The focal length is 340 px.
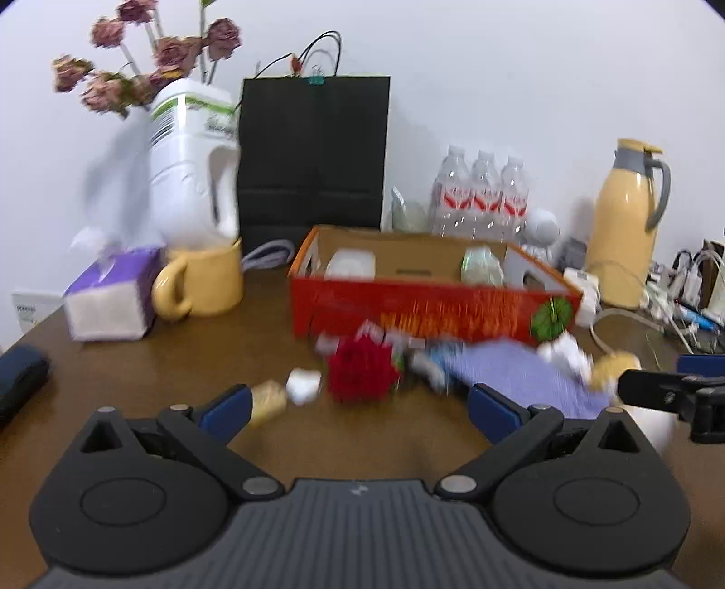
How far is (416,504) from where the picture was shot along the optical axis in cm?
5.3

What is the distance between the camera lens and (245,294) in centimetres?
43.4

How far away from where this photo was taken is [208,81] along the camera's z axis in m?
0.420

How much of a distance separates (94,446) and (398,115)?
0.658 m

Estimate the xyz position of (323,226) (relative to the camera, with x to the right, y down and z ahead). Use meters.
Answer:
(-0.057, -0.118, 0.514)

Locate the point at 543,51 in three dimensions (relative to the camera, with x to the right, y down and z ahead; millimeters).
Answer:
(388, -532, 488)

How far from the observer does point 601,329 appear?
40.1cm

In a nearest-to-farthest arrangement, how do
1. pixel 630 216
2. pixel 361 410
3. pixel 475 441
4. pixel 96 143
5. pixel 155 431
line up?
pixel 155 431 → pixel 475 441 → pixel 361 410 → pixel 630 216 → pixel 96 143

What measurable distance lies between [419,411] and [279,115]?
0.482 metres

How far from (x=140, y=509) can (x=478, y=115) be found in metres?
0.715

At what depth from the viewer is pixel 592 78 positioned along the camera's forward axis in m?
0.498

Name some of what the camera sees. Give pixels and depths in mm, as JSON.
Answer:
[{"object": "black paper bag", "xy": [315, 154], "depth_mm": 503}, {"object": "purple cloth", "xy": [521, 376], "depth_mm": 234}, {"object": "yellow thermos", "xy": [628, 222], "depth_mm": 438}, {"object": "white detergent jug", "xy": [195, 159], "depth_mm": 314}, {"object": "red flower-like ball", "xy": [363, 374], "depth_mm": 250}, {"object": "crumpled pale green wrapper", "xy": [481, 267], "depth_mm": 483}]

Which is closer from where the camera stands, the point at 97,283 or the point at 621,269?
the point at 97,283

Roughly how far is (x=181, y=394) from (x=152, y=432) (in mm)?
196

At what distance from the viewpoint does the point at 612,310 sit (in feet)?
1.510

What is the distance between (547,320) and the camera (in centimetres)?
33.3

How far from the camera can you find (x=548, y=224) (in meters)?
0.584

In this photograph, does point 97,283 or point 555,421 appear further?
point 97,283
